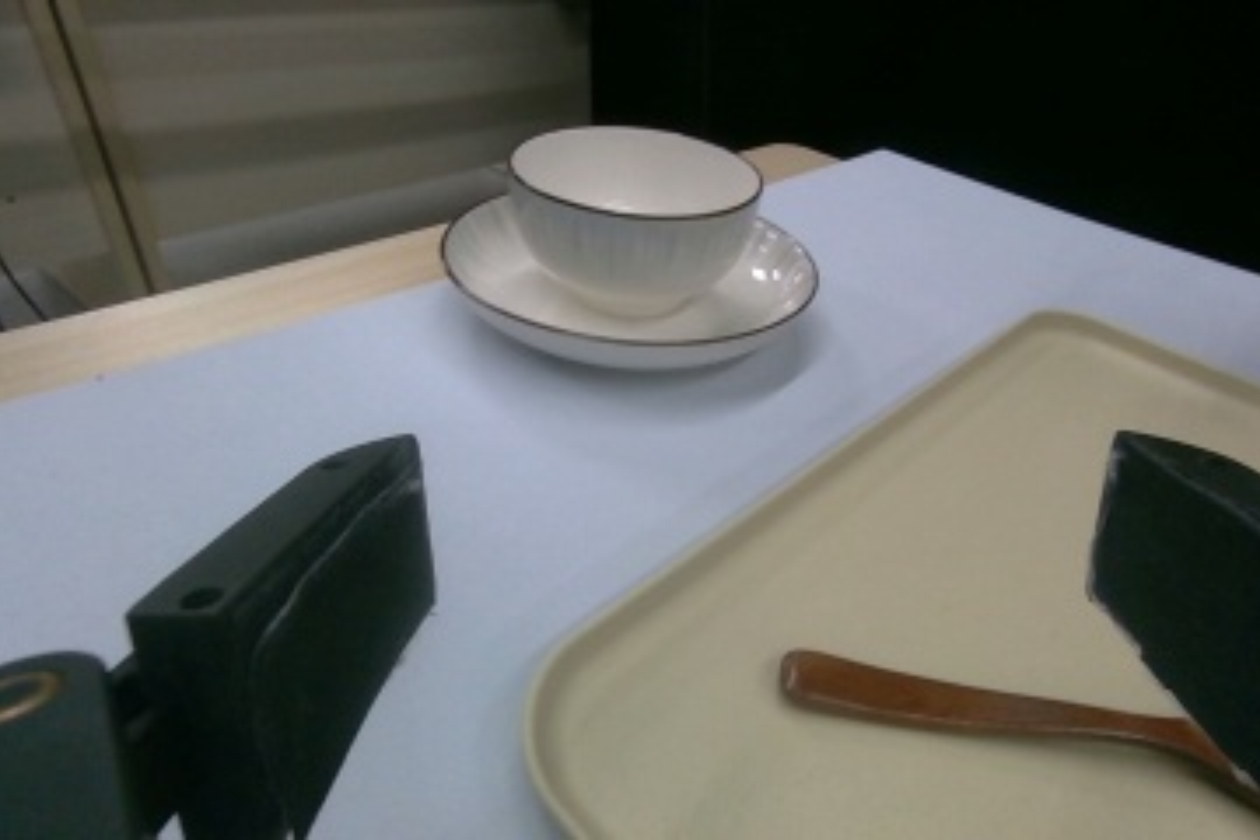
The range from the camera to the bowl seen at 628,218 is 30.2 cm.
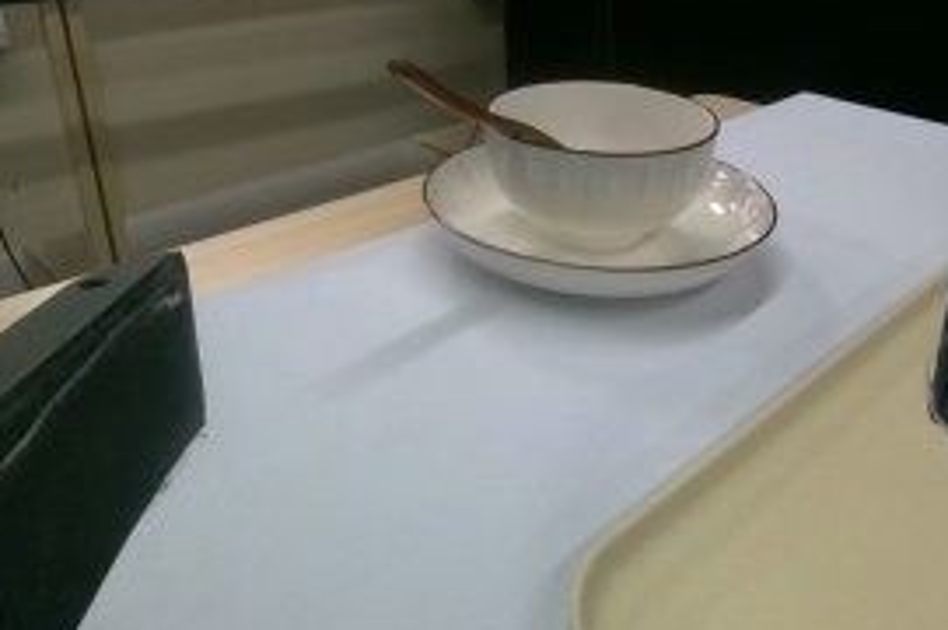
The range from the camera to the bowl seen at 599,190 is 33.7 cm.
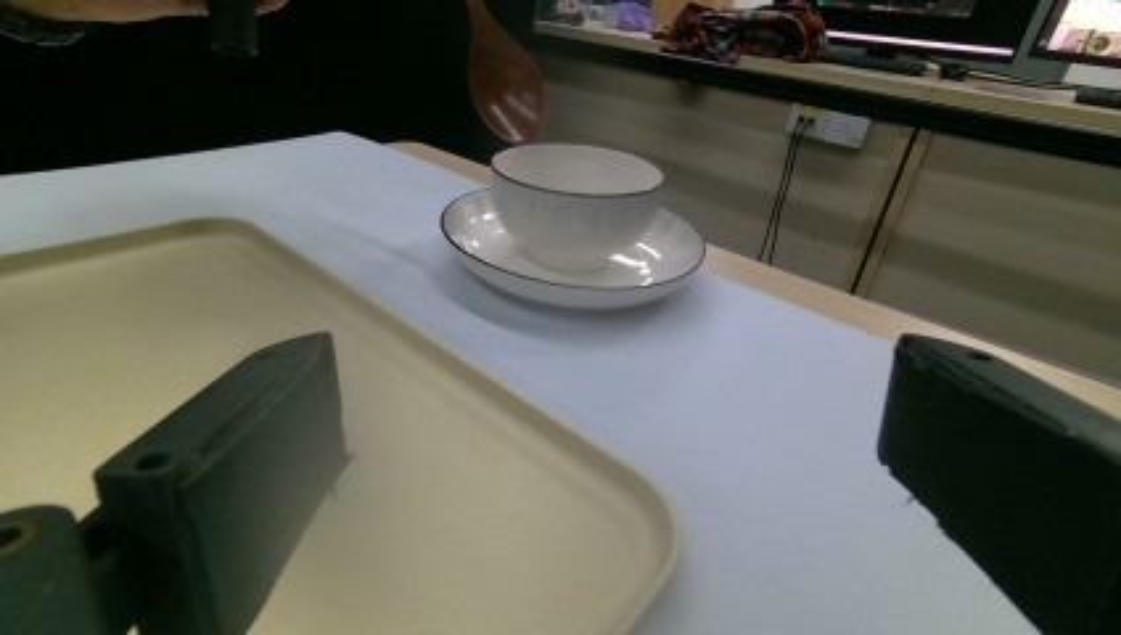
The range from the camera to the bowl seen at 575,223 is 33.9 cm.
